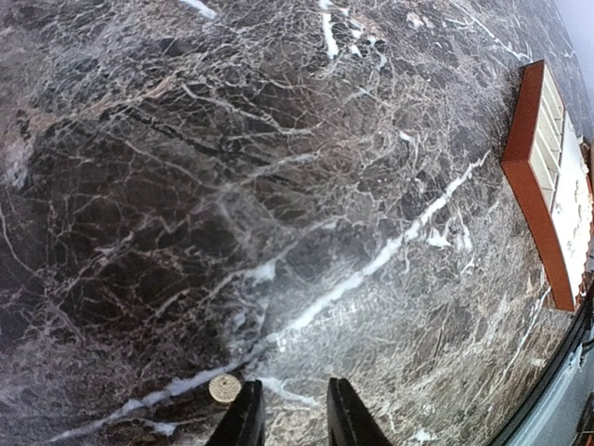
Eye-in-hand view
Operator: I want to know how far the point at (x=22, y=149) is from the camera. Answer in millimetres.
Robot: 77
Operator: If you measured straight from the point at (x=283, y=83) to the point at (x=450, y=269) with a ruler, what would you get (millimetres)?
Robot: 129
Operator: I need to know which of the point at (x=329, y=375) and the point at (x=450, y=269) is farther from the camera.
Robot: point at (x=450, y=269)
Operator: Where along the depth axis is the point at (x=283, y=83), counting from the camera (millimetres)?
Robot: 118
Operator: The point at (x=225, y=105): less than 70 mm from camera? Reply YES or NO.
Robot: NO
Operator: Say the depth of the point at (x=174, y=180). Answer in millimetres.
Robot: 100
